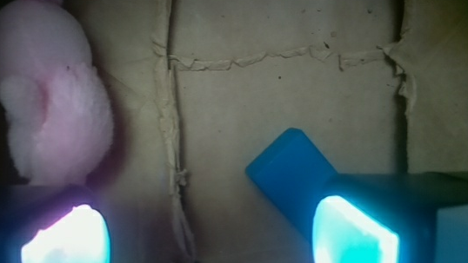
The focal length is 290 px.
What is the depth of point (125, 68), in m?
0.12
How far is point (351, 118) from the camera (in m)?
0.13
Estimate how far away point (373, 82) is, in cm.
12.9
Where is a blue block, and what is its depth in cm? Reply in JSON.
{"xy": [290, 167], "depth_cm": 12.1}
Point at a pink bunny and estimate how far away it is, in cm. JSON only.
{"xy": [47, 98], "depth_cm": 8.8}
